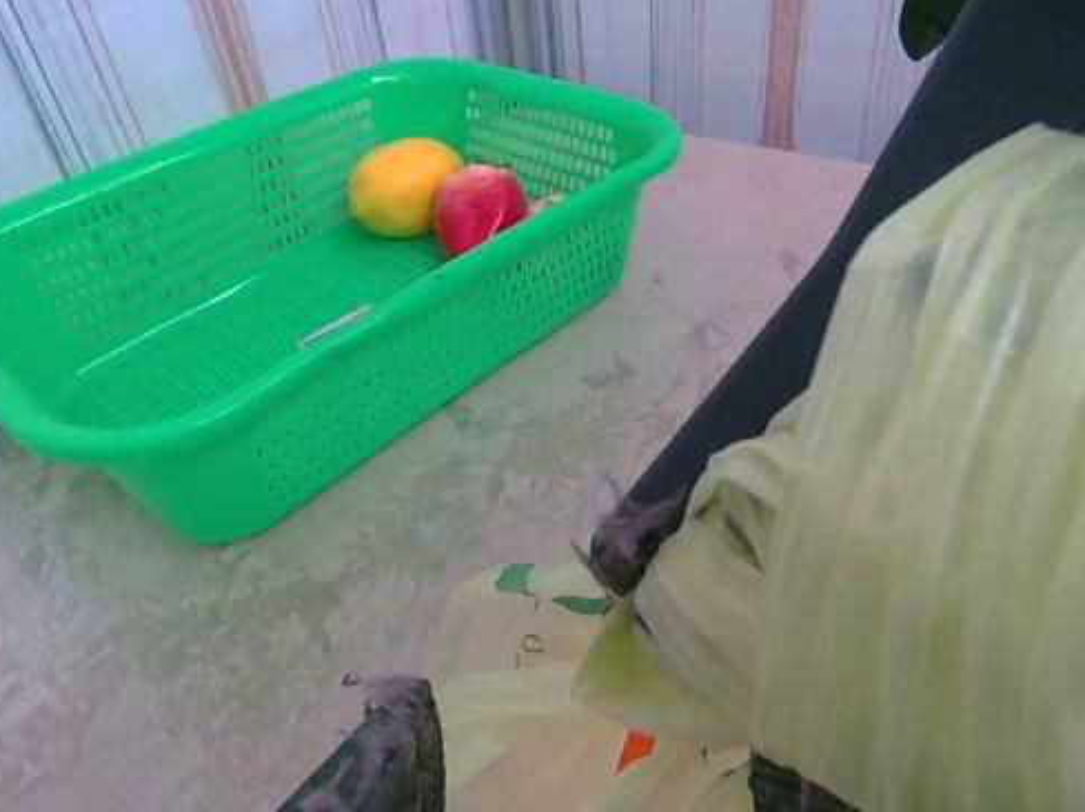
Question: What's the actual width across the green basket?
(1) 56.2 cm
(2) 34.1 cm
Answer: 2

Question: From this vantage point, how far off is the green basket?
(1) 37.4 cm
(2) 26.0 cm
(3) 53.7 cm
(4) 77.2 cm
Answer: 3

